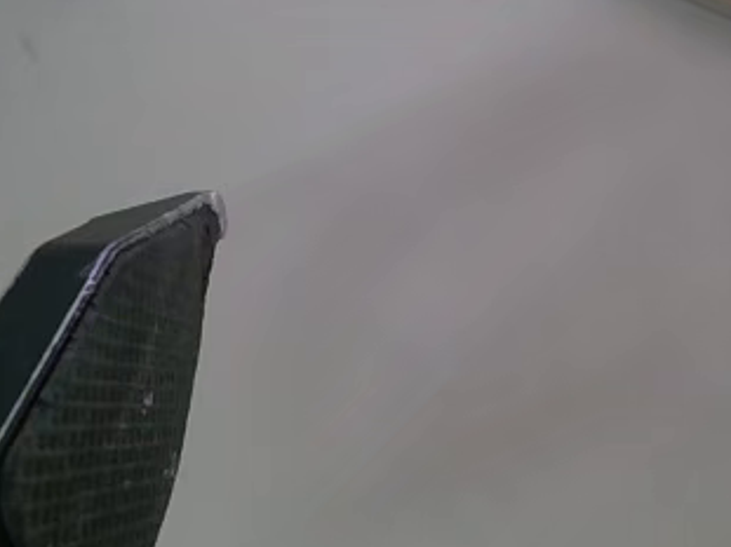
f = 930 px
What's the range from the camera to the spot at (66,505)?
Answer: 6.8 cm
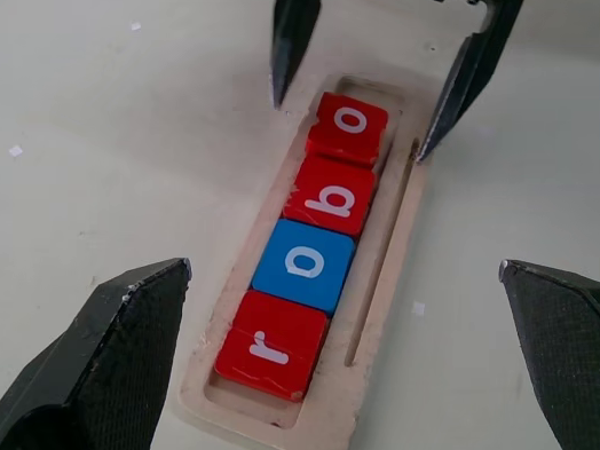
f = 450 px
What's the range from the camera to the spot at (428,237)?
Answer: 18.1 cm
